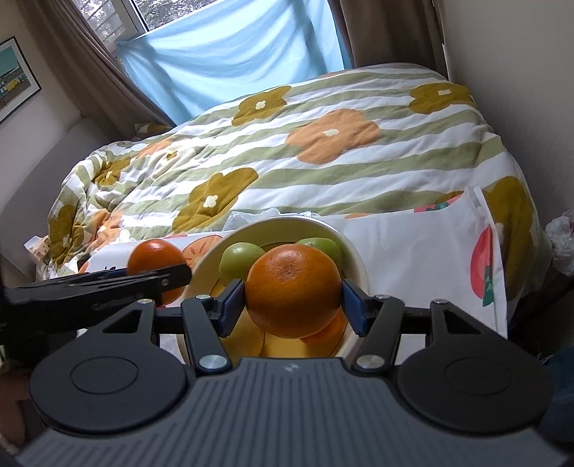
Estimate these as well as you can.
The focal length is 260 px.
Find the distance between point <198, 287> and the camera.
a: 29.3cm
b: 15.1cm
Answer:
a
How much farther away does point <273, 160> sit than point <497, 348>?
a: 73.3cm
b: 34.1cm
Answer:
a
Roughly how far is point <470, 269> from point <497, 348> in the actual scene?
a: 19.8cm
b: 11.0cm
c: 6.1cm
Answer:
a
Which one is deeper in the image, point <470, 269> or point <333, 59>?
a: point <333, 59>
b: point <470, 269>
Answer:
a
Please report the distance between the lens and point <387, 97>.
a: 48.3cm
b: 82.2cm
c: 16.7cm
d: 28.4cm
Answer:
b
